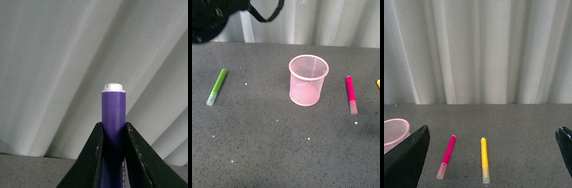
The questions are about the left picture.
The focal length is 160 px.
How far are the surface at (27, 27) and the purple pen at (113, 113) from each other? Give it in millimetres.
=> 253 millimetres
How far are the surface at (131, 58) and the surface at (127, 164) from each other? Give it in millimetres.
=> 259 millimetres
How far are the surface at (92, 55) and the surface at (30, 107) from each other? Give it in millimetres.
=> 169 millimetres
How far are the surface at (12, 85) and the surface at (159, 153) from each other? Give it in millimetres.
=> 504 millimetres
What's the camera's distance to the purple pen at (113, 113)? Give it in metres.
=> 0.090 metres
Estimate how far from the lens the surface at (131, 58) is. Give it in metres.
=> 0.309 metres
